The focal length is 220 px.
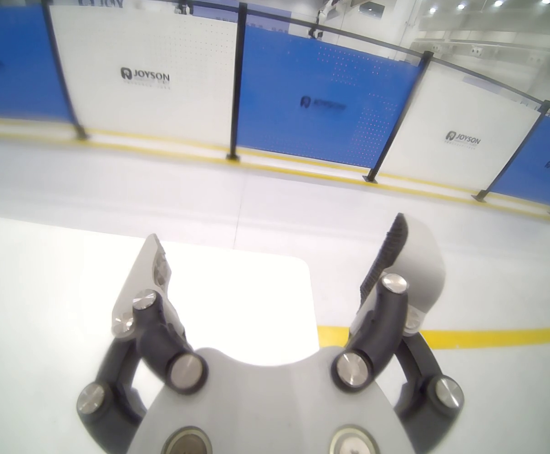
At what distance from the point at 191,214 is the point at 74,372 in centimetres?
124.0

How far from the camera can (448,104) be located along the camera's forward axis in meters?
1.813

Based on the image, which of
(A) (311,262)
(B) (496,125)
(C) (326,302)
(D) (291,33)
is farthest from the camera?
(B) (496,125)

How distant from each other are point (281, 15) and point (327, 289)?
1905mm

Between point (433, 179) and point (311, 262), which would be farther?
point (433, 179)

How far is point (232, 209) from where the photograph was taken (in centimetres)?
154.9

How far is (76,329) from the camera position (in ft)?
1.059

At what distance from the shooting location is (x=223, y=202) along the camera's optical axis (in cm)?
159.2

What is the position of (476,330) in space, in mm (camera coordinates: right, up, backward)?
(1146, -592, -1169)

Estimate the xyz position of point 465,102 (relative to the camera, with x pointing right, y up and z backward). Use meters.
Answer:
(1.675, 1.094, -1.791)

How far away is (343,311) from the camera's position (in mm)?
1123

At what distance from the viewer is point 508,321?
124.5 cm

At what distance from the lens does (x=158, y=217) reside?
139.6 centimetres

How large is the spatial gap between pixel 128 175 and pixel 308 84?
5.223 ft

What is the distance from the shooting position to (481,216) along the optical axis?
6.824 ft

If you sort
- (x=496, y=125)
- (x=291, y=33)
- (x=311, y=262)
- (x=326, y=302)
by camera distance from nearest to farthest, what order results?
(x=326, y=302) < (x=311, y=262) < (x=291, y=33) < (x=496, y=125)

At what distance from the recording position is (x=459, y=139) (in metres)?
2.012

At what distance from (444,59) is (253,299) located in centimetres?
240.4

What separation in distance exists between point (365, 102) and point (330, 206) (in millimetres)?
966

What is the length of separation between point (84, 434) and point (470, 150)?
3.043 metres

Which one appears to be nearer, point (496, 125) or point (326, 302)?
point (326, 302)

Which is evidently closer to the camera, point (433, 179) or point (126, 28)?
point (126, 28)

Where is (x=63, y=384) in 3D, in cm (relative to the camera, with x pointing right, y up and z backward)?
(-28.2, -21.1, -26.9)
